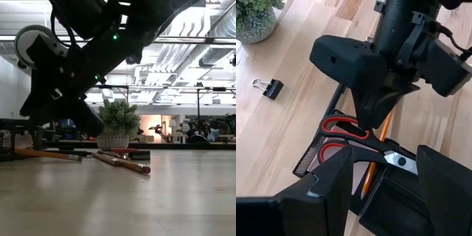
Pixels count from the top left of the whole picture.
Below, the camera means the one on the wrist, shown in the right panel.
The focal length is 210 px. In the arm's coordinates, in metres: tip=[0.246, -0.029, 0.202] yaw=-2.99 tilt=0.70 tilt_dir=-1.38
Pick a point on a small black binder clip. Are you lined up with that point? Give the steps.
Small black binder clip: pixel (271, 86)
Spot straight below the gripper: (382, 183)
Gap right in the picture: about -0.185 m
Gap up in the picture: about 0.158 m
Picture right, in the arm's axes = (cos(yaw), sin(yaw)) = (cos(-2.99), sin(-2.99)) = (-0.989, -0.151)
Picture up, in the arm's axes = (-sin(yaw), cos(yaw)) = (0.151, -0.989)
Move = gap right * picture right + gap up * picture up = -0.185 * (-0.989, -0.151) + 0.158 * (0.151, -0.989) = (0.207, -0.128) m
Target = tip + move = (0.246, -0.029) + (0.207, -0.128) = (0.453, -0.157) m
Length of the move = sqrt(0.207^2 + (-0.128)^2) = 0.243 m
Lined up (within 0.02 m)? 0.243 >= 0.02, so no
